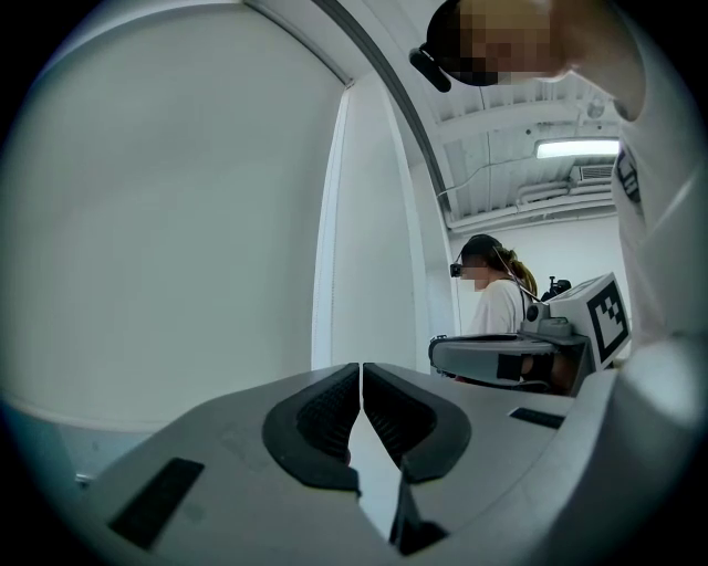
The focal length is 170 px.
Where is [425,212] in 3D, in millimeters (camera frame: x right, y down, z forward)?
(496, -503, 1084)

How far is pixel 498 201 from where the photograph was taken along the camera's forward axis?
1.780 meters

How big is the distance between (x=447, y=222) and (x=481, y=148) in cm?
100.1

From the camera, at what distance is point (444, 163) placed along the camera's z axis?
1.226 m

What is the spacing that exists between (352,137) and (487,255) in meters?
0.690

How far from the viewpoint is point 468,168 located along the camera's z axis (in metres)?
1.405

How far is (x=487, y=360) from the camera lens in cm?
10.3

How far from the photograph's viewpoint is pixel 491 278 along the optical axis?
0.579m

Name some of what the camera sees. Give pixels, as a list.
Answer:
- roller blind (167, 220)

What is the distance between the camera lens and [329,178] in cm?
40.7

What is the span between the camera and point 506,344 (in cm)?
9.6

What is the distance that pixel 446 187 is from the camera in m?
1.516

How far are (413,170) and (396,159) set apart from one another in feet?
3.777

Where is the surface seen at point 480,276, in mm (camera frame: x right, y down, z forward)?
(547, -28, 629)
